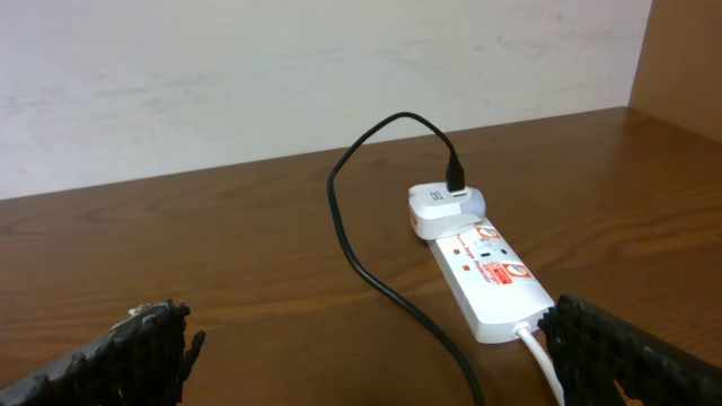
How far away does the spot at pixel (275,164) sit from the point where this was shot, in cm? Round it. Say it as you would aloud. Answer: fifty-nine centimetres
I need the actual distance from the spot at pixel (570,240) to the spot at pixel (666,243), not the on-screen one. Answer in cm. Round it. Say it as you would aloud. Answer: eight centimetres
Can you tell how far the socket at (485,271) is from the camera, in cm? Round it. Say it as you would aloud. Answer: thirty centimetres
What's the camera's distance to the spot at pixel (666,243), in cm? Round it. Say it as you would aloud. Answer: thirty-four centimetres
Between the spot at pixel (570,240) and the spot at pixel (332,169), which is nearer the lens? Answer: the spot at pixel (570,240)
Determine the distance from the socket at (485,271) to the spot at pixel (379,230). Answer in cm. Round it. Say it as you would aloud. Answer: fourteen centimetres
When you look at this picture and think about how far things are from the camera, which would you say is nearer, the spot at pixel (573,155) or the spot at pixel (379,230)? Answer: the spot at pixel (379,230)
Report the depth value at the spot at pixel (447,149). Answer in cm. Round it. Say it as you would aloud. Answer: fifty-seven centimetres
